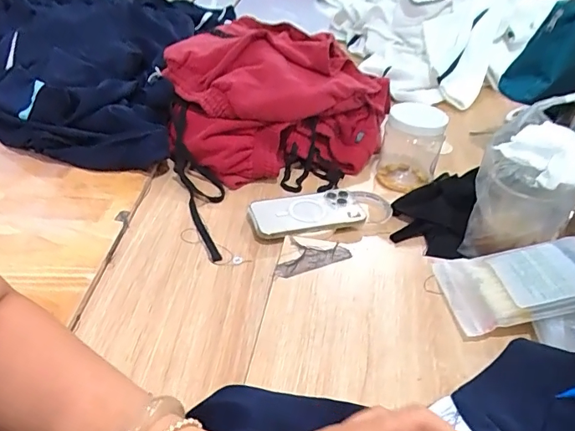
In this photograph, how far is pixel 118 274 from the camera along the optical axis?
59.0cm

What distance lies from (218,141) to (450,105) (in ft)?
1.97

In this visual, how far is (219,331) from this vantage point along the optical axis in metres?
0.52

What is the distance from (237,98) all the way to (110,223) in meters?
0.28

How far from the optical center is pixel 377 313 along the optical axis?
19.93 inches

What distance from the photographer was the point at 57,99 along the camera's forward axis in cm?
74.1

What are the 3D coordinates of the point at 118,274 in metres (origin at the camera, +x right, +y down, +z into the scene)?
(-0.212, 0.073, 0.590)

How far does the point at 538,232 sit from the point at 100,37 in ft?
2.95

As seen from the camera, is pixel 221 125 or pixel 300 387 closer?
pixel 300 387

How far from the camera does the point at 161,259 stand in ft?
2.00

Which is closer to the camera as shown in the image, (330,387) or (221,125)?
(330,387)

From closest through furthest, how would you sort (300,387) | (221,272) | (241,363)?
(300,387) < (241,363) < (221,272)

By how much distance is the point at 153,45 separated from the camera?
0.90 m

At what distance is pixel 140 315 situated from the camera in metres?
0.54

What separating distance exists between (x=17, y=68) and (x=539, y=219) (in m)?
0.86

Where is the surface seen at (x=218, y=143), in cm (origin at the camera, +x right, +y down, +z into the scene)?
(-10.8, -11.3, 74.1)

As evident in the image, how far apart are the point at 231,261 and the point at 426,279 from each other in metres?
0.25

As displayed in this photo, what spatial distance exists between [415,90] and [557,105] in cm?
56.6

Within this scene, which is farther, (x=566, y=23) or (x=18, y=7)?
(x=18, y=7)

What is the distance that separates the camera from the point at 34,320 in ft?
1.08

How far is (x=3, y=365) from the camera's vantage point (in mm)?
294

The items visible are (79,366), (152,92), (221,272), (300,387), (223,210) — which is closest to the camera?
(79,366)

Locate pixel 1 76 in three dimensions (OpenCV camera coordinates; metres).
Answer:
(-0.508, -0.247, 0.843)
